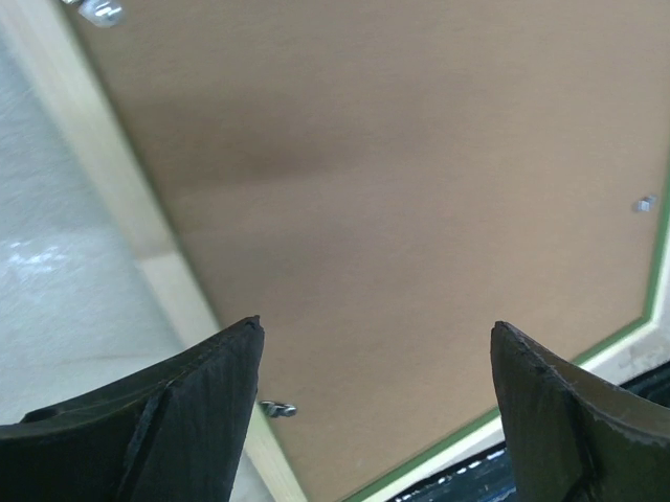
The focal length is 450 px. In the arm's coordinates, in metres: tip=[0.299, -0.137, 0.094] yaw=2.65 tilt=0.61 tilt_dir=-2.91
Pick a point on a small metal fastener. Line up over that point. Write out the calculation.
Small metal fastener: at (275, 408)
Going straight down, the gripper lands at: (310, 247)
Offset right in the picture ≈ -0.026 m
Offset up in the picture ≈ -0.088 m
Picture right, in the arm's axes = (cos(yaw), sin(yaw)) = (cos(2.65), sin(2.65)) = (-0.882, 0.472)
Picture up, in the arm's axes = (-sin(yaw), cos(yaw)) = (-0.472, -0.882)
Move = offset right × picture right + offset up × picture up = -0.026 × (-0.882, 0.472) + (-0.088) × (-0.472, -0.882) = (0.064, 0.065) m
New position = tip + move = (0.299, -0.137) + (0.064, 0.065) = (0.363, -0.072) m
Distance to move = √(0.064² + 0.065²) = 0.091 m
Lined up to begin with (within 0.02 m)? 0.091 ≥ 0.02, so no
